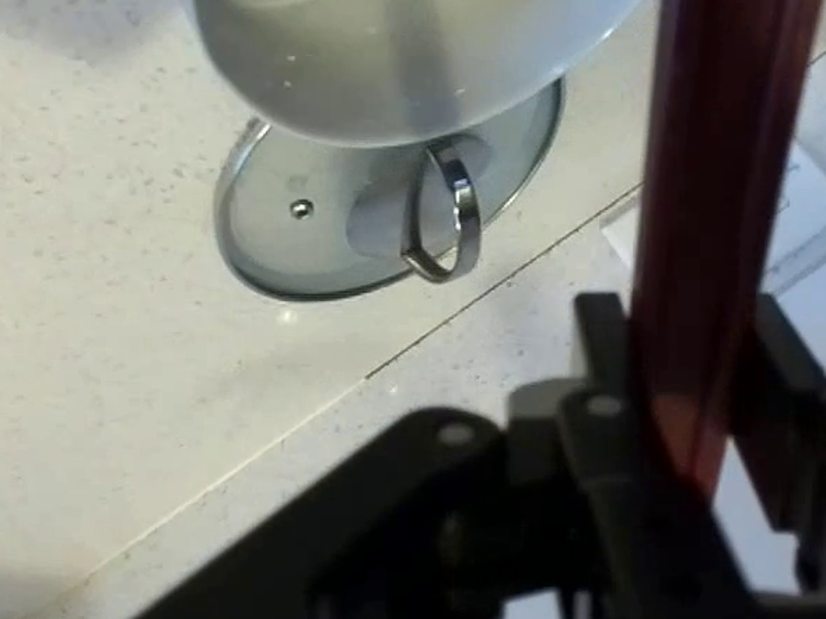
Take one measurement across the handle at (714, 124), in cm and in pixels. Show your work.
Actual size ≈ 1.8 cm
Edges: (652, 111), (791, 140)
Size in the image = √((791 − 652)² + (140 − 111)²) = 142 px
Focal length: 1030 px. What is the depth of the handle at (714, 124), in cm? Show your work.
Distance = focal length × actual size ÷ size in the image = 1030 × 1.8 ÷ 142 = 13.1 cm
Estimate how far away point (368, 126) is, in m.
0.34
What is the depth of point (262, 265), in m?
0.46
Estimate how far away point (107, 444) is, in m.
0.52
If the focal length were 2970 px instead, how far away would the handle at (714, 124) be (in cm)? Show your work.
Distance = focal length × actual size ÷ size in the image = 2970 × 1.8 ÷ 142 = 37.6 cm
